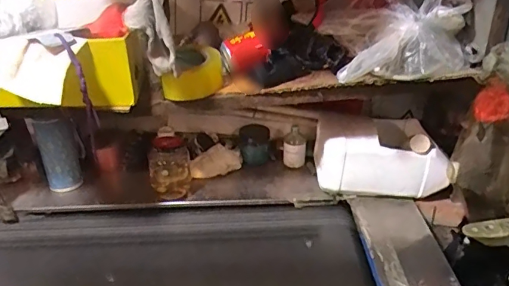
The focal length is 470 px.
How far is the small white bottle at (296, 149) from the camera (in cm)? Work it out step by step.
Edges: (296, 125), (293, 168)
Actual size ≈ 10.0 cm
Size in pixels = √((296 - 293)² + (168 - 125)²) = 43 px
Distance from the camera = focal length · actual size / size in pixels = 470 · 10.0 / 43 = 109.3 cm
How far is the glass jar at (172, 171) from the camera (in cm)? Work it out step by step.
Edges: (167, 136), (172, 200)
Actual size ≈ 13.4 cm
Size in pixels = √((172 - 167)² + (200 - 136)²) = 64 px
Distance from the camera = focal length · actual size / size in pixels = 470 · 13.4 / 64 = 98.4 cm
